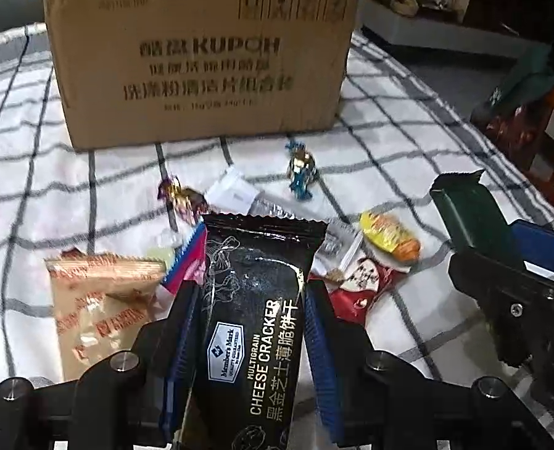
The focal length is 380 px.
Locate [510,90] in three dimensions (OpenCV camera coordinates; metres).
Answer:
(0.365, -0.197, 0.478)

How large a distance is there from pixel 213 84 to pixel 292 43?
6.8 centimetres

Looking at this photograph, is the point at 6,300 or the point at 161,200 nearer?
the point at 6,300

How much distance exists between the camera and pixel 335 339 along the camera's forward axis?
0.292 ft

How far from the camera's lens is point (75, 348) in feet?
0.506

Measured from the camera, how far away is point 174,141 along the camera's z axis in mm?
306

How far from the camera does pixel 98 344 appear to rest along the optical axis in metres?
0.154

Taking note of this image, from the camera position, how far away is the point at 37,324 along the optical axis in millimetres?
180

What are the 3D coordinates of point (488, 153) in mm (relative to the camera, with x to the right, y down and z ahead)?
(223, -70, 349)

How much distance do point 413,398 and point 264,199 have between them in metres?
0.194

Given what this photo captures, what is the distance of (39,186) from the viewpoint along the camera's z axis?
0.828 ft

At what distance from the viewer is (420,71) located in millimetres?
2225

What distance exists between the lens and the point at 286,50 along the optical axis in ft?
0.862

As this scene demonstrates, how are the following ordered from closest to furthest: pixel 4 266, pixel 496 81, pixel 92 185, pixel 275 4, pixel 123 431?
pixel 123 431
pixel 4 266
pixel 275 4
pixel 92 185
pixel 496 81

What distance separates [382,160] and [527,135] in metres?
0.377

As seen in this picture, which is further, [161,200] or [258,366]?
[161,200]

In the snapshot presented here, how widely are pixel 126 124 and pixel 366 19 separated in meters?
2.488

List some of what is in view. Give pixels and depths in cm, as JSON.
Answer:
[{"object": "tan biscuit bag", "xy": [102, 306], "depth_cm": 15.9}, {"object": "brown open-topped carton", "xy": [203, 56], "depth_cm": 25.0}, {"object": "yellow sweet", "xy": [388, 235], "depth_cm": 24.3}, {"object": "blue-gold candy", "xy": [300, 170], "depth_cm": 27.6}, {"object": "small red packet", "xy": [361, 281], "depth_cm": 21.0}, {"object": "black cracker pack", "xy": [253, 331], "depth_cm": 10.9}]
